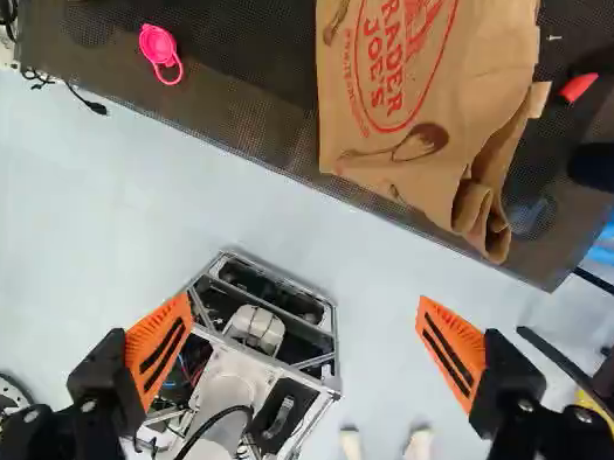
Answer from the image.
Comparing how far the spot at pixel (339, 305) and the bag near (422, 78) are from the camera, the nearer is the bag near (422, 78).
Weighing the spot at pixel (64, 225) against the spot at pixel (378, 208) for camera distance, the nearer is the spot at pixel (378, 208).
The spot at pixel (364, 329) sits 133.1 centimetres from the camera.
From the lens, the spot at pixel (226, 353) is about 67.6 centimetres away.
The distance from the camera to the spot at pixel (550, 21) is 42.3 centimetres.
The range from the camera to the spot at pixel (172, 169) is 118.6 centimetres.
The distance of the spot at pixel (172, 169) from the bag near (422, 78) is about 115.2 centimetres.
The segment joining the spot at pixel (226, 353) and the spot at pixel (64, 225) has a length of 117.4 centimetres.
